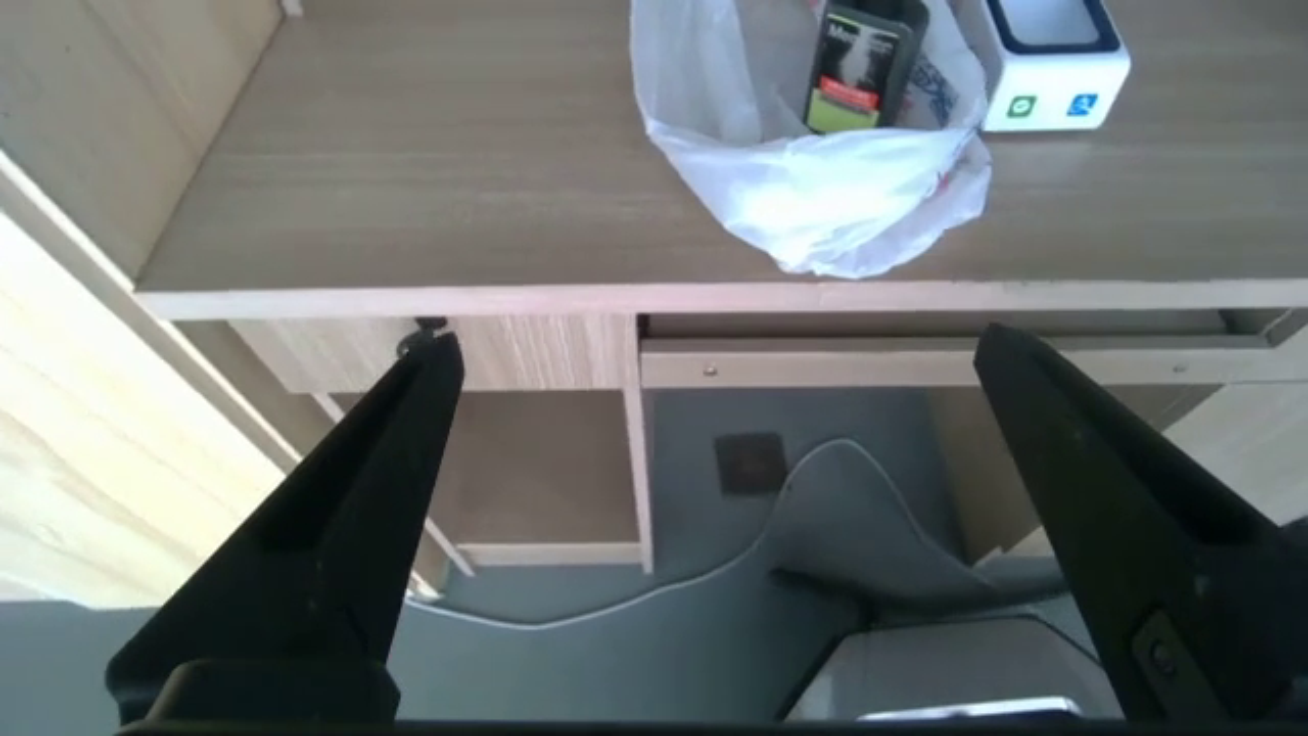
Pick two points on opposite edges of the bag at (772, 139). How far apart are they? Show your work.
Real span ≈ 19.2 cm
Opposite edges: (652, 139), (977, 139)
Span in the image = 977 - 652 = 325 px
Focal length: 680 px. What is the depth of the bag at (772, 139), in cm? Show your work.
Depth = focal length · real span / span in the image = 680 · 19.2 / 325 = 40.2 cm
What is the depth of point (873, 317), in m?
0.504
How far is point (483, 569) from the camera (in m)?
1.033
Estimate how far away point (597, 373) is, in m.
0.527
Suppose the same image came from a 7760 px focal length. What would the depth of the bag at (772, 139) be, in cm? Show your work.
Depth = focal length · real span / span in the image = 7760 · 19.2 / 325 = 458.4 cm
